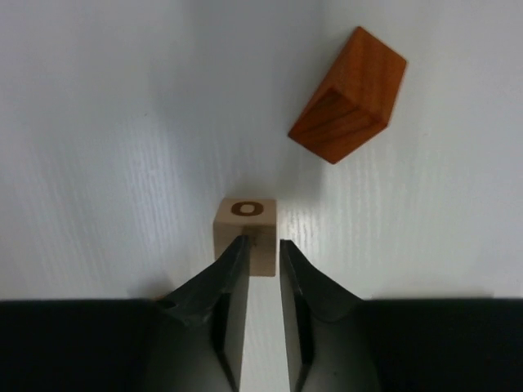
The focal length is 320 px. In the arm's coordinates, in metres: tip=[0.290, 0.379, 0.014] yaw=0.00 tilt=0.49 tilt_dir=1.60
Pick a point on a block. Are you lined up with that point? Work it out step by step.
Block: pixel (349, 109)
Spot straight below the gripper: (261, 243)
Offset right in the picture ≈ 0.036 m
Offset up in the picture ≈ 0.061 m
Picture right, in the arm's axes = (cos(yaw), sin(yaw)) = (cos(0.00), sin(0.00)) = (1.000, 0.000)
Picture up, in the arm's axes = (-sin(yaw), cos(yaw)) = (0.000, 1.000)
Move = offset right * picture right + offset up * picture up = 0.036 * (1.000, 0.000) + 0.061 * (0.000, 1.000) = (0.036, 0.061) m
New position = tip + move = (0.290, 0.379) + (0.036, 0.061) = (0.326, 0.440) m
Distance to move = sqrt(0.036^2 + 0.061^2) = 0.071 m
Lined up (within 0.02 m)? 0.071 >= 0.02, so no
